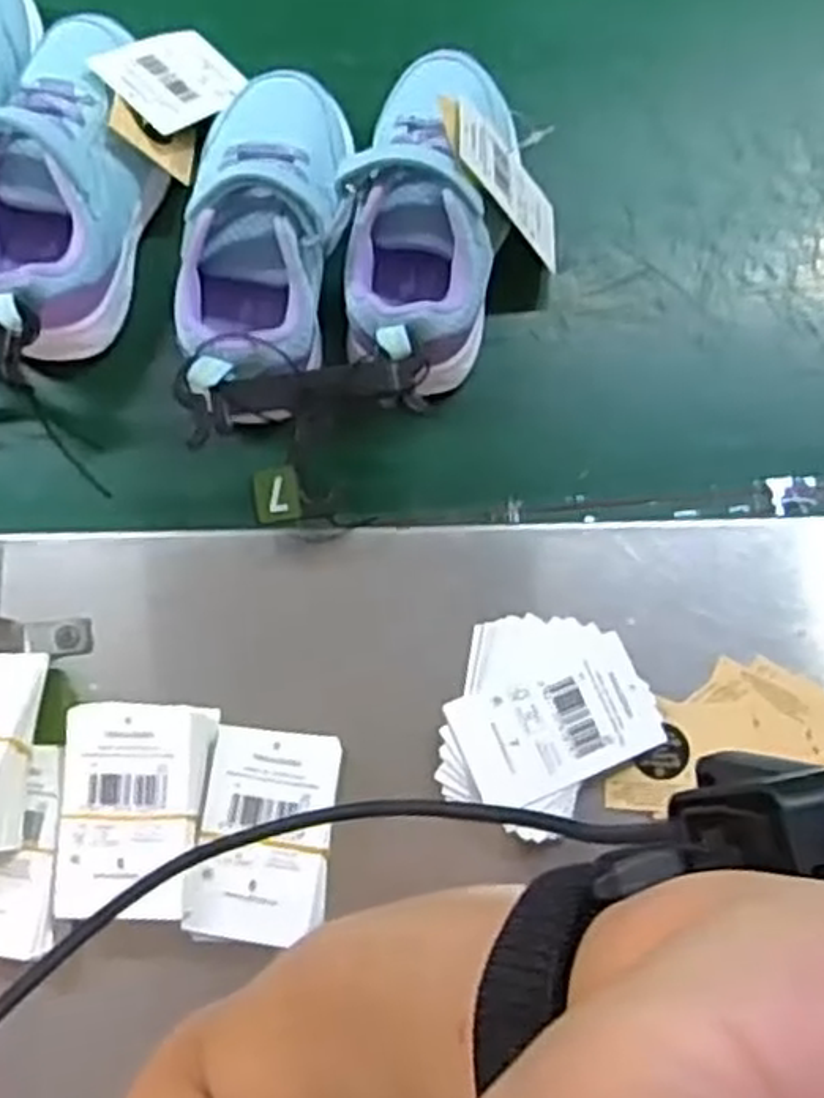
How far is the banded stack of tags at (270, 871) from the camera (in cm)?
42.2
